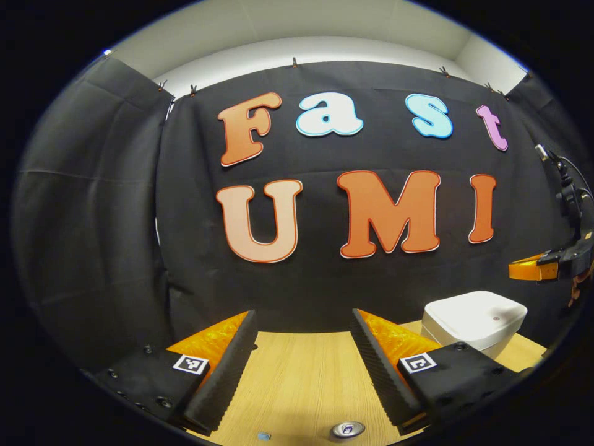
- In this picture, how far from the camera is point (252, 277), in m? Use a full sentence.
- In this image, the depth of point (252, 277) is roughly 0.647 meters.
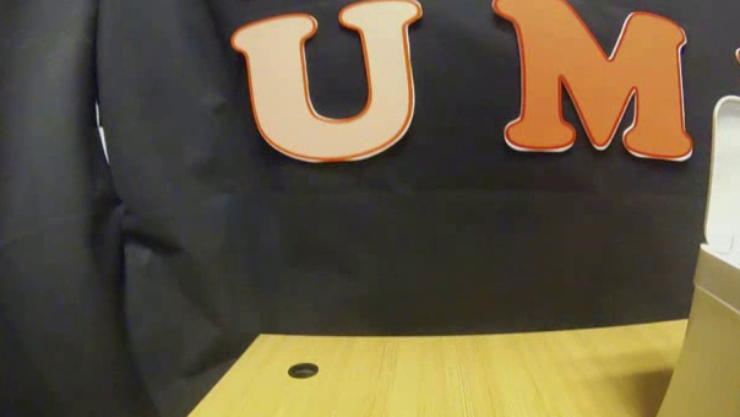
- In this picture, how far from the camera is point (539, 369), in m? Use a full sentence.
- In this image, the depth of point (539, 369) is roughly 0.515 meters.
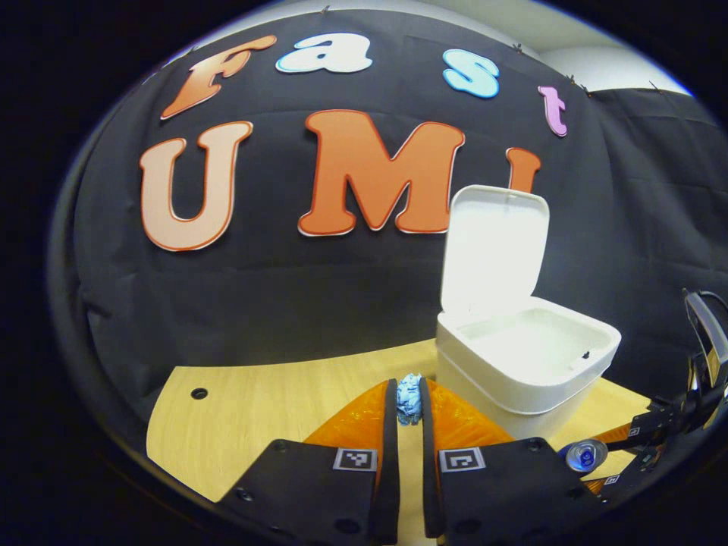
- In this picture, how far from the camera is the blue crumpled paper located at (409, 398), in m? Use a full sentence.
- In this image, the depth of the blue crumpled paper located at (409, 398) is roughly 0.117 meters.
